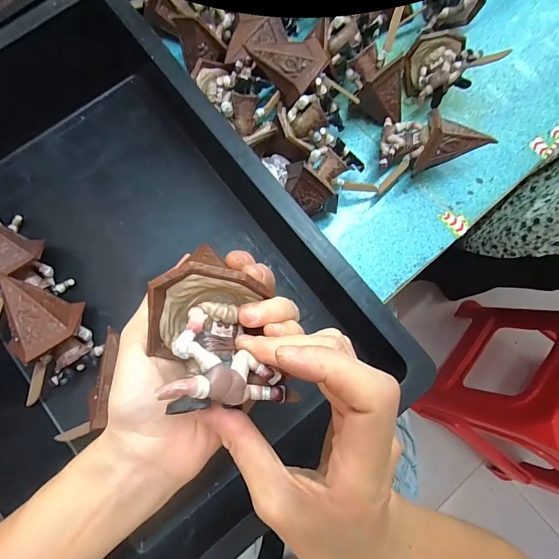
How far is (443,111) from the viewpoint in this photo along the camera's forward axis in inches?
15.02

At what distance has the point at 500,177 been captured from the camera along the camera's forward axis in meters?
0.368

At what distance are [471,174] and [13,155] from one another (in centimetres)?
49.8

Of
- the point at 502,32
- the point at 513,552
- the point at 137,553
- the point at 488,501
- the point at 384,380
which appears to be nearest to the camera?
the point at 384,380

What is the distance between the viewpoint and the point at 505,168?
37.0cm

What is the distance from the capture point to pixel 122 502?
0.164m

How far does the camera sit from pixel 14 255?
29.5cm

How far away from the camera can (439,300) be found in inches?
41.01

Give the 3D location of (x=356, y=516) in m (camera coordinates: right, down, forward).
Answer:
(0.029, 0.090, 0.126)

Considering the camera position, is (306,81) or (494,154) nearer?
(306,81)

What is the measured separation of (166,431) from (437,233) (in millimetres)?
323

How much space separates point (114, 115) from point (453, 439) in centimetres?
111.6

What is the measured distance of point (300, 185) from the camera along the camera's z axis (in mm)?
320

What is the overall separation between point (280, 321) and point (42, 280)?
270 mm

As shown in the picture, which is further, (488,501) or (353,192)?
(488,501)

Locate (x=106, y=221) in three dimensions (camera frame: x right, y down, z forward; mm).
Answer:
(-181, -61, 347)

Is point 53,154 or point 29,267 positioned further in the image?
point 53,154

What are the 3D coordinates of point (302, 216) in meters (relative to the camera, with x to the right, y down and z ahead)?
(0.019, -0.051, 0.266)

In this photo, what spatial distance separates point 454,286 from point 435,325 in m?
0.157

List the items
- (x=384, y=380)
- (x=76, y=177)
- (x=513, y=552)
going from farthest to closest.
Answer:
(x=76, y=177) → (x=513, y=552) → (x=384, y=380)

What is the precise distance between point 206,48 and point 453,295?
89.6 centimetres

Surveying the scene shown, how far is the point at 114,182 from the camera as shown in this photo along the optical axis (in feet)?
1.174

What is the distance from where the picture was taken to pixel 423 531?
0.200 metres
